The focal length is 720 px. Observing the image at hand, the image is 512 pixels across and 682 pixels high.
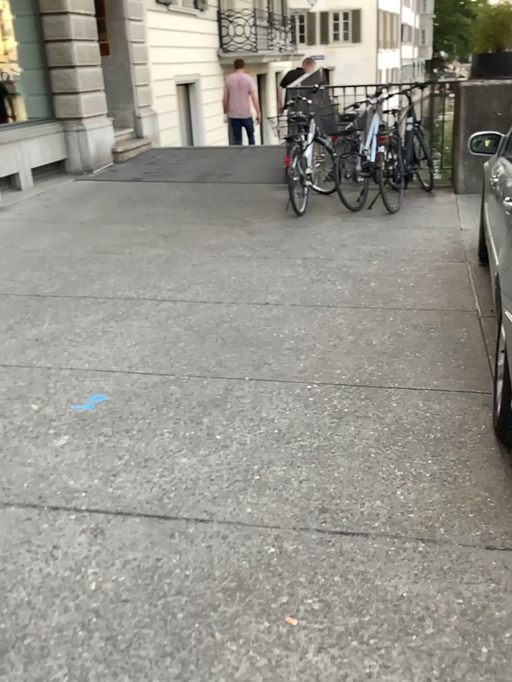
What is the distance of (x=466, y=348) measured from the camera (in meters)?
3.70

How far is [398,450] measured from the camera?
2.77m

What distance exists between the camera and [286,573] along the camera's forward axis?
2137mm

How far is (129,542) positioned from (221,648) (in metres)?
0.55

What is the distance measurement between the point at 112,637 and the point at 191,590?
257 mm

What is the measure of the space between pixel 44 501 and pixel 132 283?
252cm

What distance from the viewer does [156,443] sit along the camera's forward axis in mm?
2898

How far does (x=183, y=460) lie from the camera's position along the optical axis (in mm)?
2768

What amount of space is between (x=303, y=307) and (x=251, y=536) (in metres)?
2.23

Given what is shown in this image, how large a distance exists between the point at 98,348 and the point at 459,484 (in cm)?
209

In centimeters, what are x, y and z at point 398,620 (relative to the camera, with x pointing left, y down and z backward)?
(-38, 75, -194)

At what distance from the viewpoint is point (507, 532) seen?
7.44 ft

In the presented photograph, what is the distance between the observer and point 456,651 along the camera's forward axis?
1.83m

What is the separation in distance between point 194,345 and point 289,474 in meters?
1.39

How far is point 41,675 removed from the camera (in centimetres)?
183

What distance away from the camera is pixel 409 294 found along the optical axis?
4539mm

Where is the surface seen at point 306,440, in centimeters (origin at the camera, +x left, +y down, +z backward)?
(-20, 40, -287)

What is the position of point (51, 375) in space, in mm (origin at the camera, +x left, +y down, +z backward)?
(991, 168, -3544)
